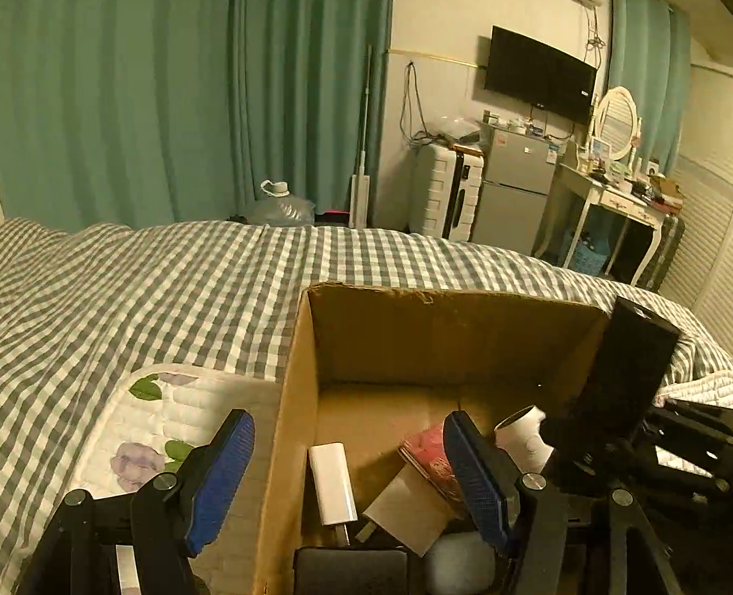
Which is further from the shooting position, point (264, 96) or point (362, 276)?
point (264, 96)

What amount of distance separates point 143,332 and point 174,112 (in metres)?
1.370

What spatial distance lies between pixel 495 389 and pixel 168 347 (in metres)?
0.289

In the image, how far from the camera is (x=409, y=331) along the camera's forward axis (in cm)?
22.0

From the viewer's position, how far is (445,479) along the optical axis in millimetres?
178

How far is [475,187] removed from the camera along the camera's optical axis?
157.0 cm

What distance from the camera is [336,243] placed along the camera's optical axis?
0.419m

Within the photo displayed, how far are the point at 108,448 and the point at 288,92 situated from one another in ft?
6.730

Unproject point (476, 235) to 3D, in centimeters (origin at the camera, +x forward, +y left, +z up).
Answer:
(173.4, -59.8, 34.5)

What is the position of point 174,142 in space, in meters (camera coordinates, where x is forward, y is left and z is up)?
(1.179, 0.825, 0.710)

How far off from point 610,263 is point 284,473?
2.654m

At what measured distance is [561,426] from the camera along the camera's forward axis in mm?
150

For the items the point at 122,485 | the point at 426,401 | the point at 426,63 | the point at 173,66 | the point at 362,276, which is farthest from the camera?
the point at 426,63

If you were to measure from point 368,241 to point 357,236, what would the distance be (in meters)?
0.021

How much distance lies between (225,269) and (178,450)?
0.728 ft

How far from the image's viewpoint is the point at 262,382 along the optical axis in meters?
0.247

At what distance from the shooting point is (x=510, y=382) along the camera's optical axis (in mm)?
274

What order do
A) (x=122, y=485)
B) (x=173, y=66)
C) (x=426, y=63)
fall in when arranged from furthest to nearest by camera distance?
1. (x=426, y=63)
2. (x=173, y=66)
3. (x=122, y=485)

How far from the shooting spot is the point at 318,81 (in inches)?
64.67

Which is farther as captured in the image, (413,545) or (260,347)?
(260,347)

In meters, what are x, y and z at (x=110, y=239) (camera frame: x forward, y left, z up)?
(0.416, 0.407, 0.106)

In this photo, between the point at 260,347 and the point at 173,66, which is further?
the point at 173,66

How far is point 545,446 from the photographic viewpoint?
177mm
